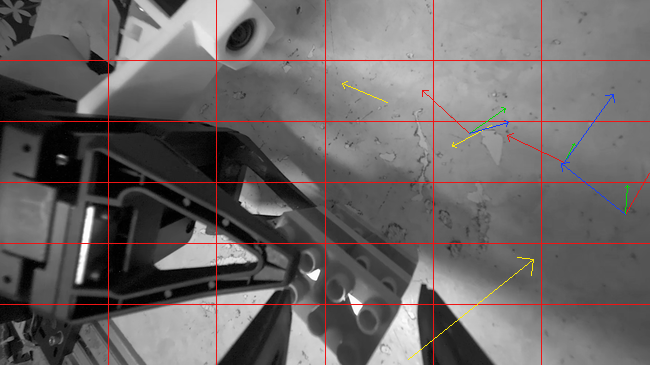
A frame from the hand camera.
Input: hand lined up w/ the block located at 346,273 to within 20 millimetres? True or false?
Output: true
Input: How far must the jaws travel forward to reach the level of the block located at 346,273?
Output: 7 millimetres forward.
